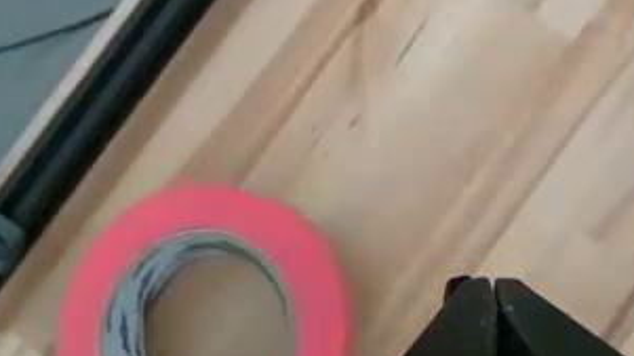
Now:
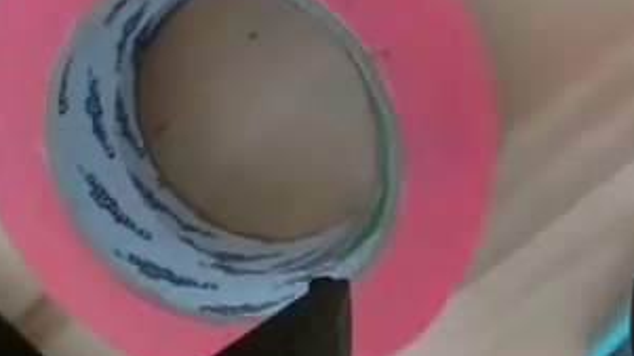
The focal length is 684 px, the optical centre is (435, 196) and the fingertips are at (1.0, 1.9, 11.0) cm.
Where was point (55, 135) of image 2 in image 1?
[104, 346]
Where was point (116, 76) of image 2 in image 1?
[135, 320]
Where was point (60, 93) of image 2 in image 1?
[107, 323]
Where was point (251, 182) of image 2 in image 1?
out of view
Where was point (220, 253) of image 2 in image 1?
out of view
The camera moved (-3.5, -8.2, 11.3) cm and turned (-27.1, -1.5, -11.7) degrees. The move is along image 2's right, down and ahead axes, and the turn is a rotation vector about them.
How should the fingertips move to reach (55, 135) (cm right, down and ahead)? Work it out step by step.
Same point in image 1: (104, 346)
Lens distortion: small
Without the rotation = (104, 346) rotated by (27.1, 1.5, 11.7) degrees = (125, -53)
Disparity in y = -53 - 135 = -188 px
Pixels from centre = -53 - 196 = -249 px
Depth = (focal length × move down - pixels from centre × move ahead) / disparity = (684 × (-8.2) - (-249) × 11.3) / (-188) = (-5608.8 - (-2813.7)) / (-188) = -2795.1 / (-188) = 14.9 cm
Right of the camera = (x - centre x) × depth / focal length = (55 - 435) × 14.9 / 684 = -8.3 cm
Down from the camera = (y - centre y) × depth / focal length = (135 - 196) × 14.9 / 684 = -1.3 cm
Offset = (right, down, depth) - fingertips = (-8.3, -1.3, 14.9) - (1.0, 1.9, 11.0) = (-9.3, -3.2, 3.9) cm
If I closed now, would that point be between the fingertips? no
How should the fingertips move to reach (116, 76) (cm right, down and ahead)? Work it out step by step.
Same point in image 1: (135, 320)
Lens distortion: small
Without the rotation = (135, 320) rotated by (27.1, 1.5, 11.7) degrees = (157, -74)
Disparity in y = -74 - 76 = -150 px
Pixels from centre = -74 - 196 = -270 px
Depth = (focal length × move down - pixels from centre × move ahead) / disparity = (684 × (-8.2) - (-270) × 11.3) / (-150) = (-5608.8 - (-3051)) / (-150) = -2557.8 / (-150) = 17.1 cm
Right of the camera = (x - centre x) × depth / focal length = (116 - 435) × 17.1 / 684 = -8.0 cm
Down from the camera = (y - centre y) × depth / focal length = (76 - 196) × 17.1 / 684 = -3.0 cm
Offset = (right, down, depth) - fingertips = (-8.0, -3.0, 17.1) - (1.0, 1.9, 11.0) = (-9.0, -4.9, 6.1) cm
If I closed now, would that point be between the fingertips? no
